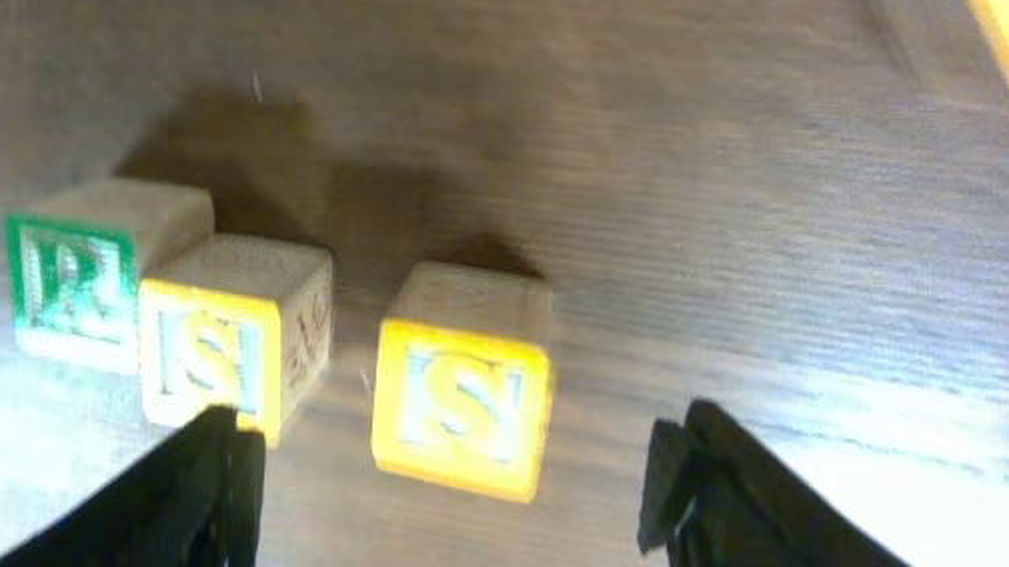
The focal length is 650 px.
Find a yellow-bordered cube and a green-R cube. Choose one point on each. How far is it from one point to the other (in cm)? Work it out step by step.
Yellow-bordered cube: pixel (461, 367), depth ≈ 11.9 cm
Green-R cube: pixel (119, 225), depth ≈ 12.9 cm
Difference across the image ≈ 7.2 cm
Depth difference = 12.9 - 11.9 = 1.0 cm
Total distance = sqrt(difference across the image^2 + depth difference^2) = sqrt(7.2^2 + 1.0^2) = 7.3 cm
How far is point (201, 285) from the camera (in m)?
0.128
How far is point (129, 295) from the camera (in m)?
0.130
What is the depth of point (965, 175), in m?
0.120
